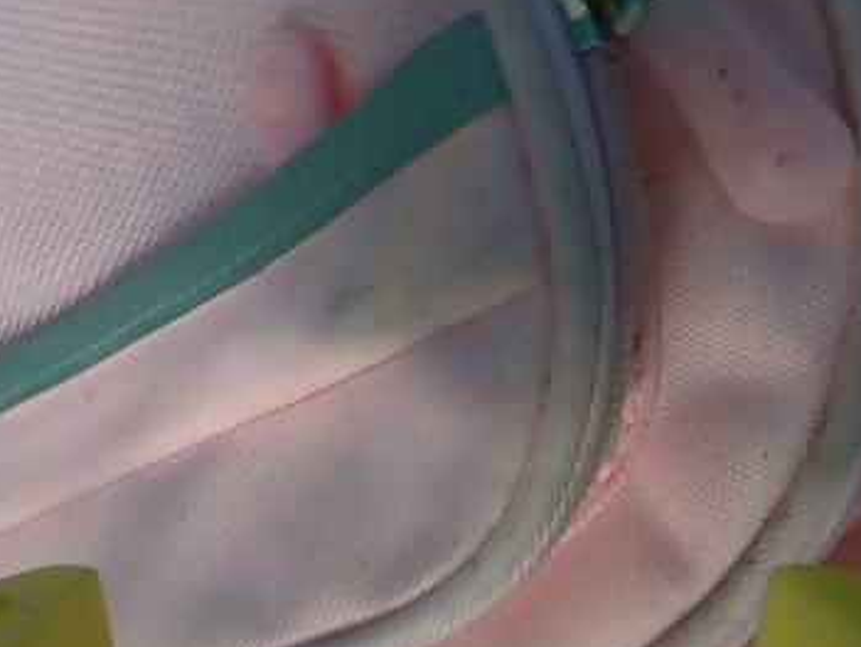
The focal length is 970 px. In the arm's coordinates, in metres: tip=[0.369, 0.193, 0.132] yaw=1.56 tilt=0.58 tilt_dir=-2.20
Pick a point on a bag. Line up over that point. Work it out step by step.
Bag: pixel (439, 166)
Where the gripper would land: (492, 554)
Error right in the image ≈ -0.005 m
Error up in the image ≈ 0.043 m
Image right, in the arm's axes = (cos(yaw), sin(yaw)) = (cos(1.56), sin(1.56)) = (0.011, 1.000)
Image up, in the arm's axes = (-sin(yaw), cos(yaw)) = (-1.000, 0.011)
Move = error right × image right + error up × image up = -0.005 × (0.011, 1.000) + 0.043 × (-1.000, 0.011) = (-0.043, -0.005) m
Target = tip + move = (0.369, 0.193) + (-0.043, -0.005) = (0.326, 0.188) m
Length of the move = √((-0.043)² + (-0.005)²) = 0.043 m
Already lined up (within 0.02 m)? 0.043 ≥ 0.02, so no
